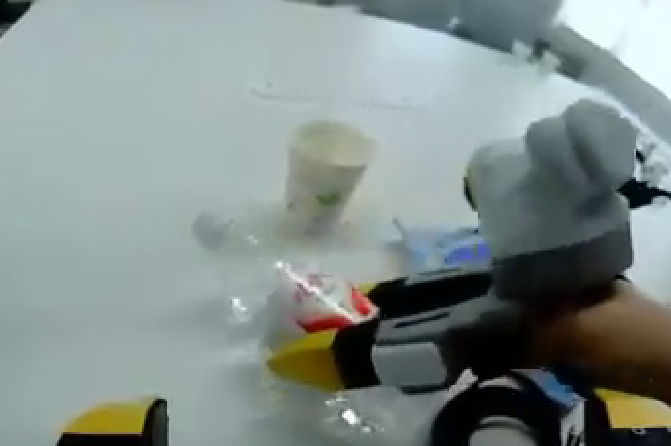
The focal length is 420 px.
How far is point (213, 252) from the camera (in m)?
0.32
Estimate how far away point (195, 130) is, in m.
0.43
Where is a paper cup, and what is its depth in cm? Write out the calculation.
Pixel: (331, 154)
Edges: (294, 223), (343, 125)
Apparent span = √((343 − 294)² + (223 − 125)²) = 110 px
Physical span ≈ 9.7 cm
Depth = focal length × physical span / apparent span = 420 × 9.7 / 110 = 37.0 cm
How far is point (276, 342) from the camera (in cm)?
21.7
